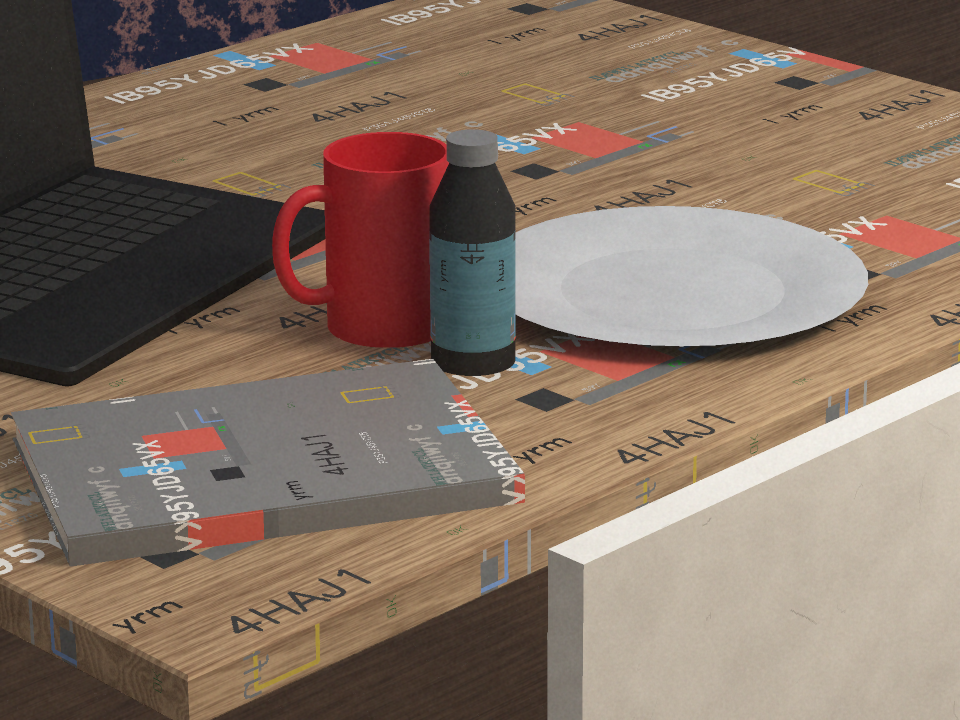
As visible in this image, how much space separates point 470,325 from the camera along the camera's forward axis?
1843mm

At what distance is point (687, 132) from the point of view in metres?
2.271

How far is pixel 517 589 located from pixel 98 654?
1.632 meters

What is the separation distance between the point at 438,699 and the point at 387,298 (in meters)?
1.140

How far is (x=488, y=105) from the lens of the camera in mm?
2331

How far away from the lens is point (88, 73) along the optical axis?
4.750 metres

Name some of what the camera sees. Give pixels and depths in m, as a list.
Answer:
- book [261,461]: 1.704 m
- plate [682,276]: 1.994 m

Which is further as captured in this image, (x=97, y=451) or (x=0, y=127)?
(x=0, y=127)

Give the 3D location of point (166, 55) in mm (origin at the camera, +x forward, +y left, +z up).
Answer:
(4811, 480, 466)

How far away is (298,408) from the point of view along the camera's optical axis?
177.0cm

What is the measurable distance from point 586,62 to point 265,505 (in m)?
0.857

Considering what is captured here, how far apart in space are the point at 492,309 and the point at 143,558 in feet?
1.009

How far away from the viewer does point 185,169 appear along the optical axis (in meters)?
2.201

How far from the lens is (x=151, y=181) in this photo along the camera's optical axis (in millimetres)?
2141

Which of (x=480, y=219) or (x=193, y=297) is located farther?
(x=193, y=297)

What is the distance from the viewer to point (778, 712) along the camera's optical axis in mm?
1398

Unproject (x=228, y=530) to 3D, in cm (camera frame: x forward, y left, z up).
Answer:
(164.5, 13.2, -8.9)

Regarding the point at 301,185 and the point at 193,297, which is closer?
the point at 193,297
